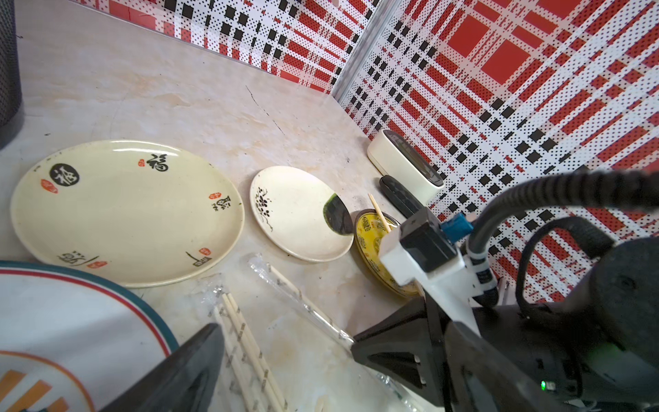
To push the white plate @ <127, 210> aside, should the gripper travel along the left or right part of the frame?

Left

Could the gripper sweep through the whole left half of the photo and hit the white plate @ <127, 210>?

Yes

